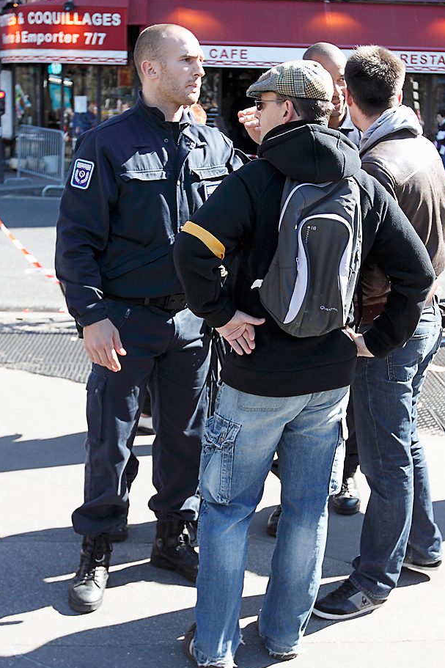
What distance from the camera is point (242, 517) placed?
257 cm

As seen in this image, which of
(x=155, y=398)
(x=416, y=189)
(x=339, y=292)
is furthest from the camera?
(x=155, y=398)

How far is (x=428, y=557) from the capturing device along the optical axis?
3.32 m

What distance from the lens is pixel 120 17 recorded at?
17.1m

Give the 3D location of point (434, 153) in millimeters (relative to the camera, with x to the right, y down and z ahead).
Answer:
(811, -690, 2994)

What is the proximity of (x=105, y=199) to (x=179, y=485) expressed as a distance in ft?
4.07

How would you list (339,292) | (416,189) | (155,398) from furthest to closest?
(155,398) → (416,189) → (339,292)

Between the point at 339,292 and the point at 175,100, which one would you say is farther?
the point at 175,100

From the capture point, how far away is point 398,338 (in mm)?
2637

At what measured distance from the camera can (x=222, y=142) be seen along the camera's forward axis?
11.1ft

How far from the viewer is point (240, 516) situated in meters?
2.57

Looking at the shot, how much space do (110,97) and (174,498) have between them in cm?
1743

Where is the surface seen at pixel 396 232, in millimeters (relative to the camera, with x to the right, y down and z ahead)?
(563, -329, 2531)

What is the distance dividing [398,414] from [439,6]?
57.1 feet

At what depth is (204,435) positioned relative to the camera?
8.61ft

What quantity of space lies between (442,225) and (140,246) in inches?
46.5

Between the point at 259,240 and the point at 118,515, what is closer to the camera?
the point at 259,240

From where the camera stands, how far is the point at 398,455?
299 cm

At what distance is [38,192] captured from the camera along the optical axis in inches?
648

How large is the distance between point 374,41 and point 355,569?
15967 mm

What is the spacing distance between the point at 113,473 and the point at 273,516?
0.94 m

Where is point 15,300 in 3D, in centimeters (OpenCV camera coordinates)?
(-201, -33, 765)

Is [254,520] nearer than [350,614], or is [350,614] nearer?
[350,614]
